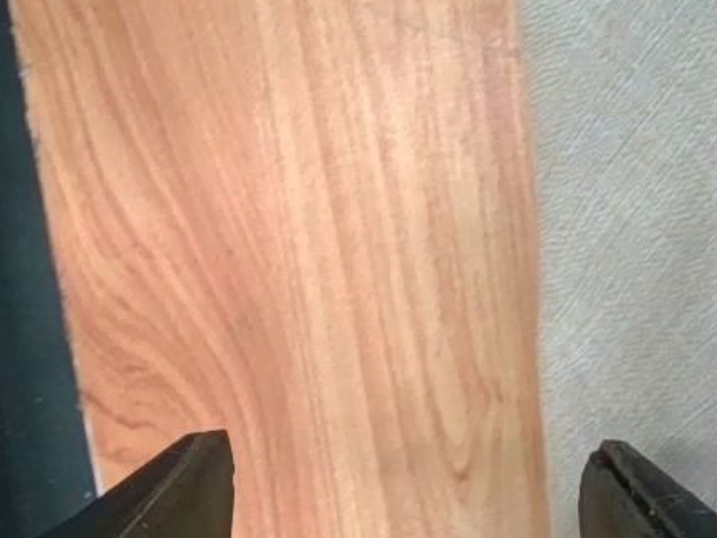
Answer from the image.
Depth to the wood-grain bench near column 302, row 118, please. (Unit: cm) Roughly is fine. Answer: Somewhere near 22cm.
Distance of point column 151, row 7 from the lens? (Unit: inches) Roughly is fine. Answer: Somewhere near 9in.
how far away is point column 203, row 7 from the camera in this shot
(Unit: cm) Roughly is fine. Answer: 23cm, roughly.
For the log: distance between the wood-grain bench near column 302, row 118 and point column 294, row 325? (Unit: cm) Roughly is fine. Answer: My estimate is 4cm.
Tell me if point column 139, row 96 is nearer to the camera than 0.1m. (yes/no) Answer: No.
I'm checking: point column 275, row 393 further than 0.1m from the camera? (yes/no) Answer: Yes.
